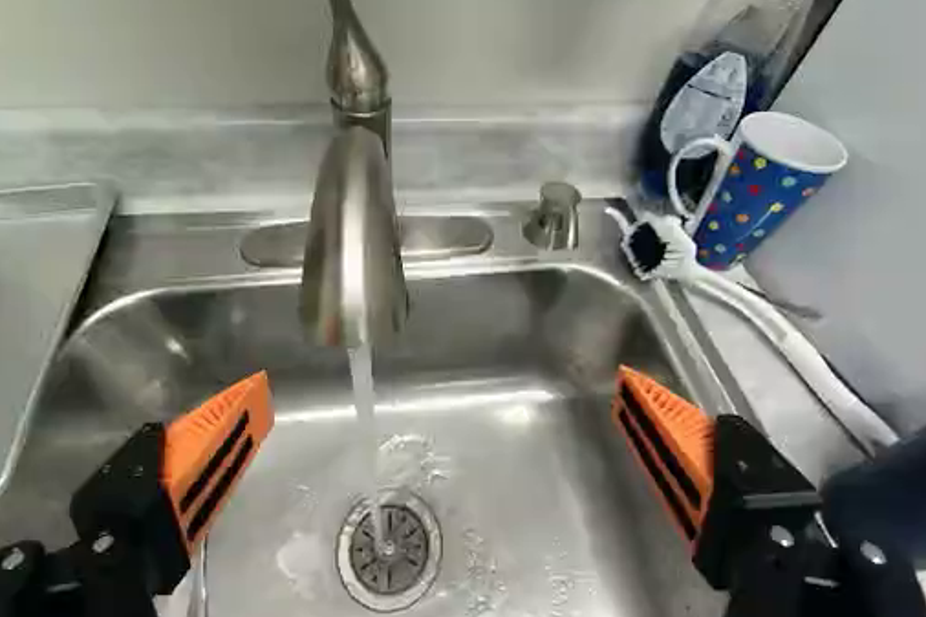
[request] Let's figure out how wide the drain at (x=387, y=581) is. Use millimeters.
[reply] About 112 millimeters.
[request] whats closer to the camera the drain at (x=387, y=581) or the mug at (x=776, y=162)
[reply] That's the mug.
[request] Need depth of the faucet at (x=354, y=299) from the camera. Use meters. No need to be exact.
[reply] The faucet at (x=354, y=299) sits about 0.20 meters away.
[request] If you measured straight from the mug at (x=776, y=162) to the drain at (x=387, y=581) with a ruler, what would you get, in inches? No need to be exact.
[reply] It's about 22 inches.
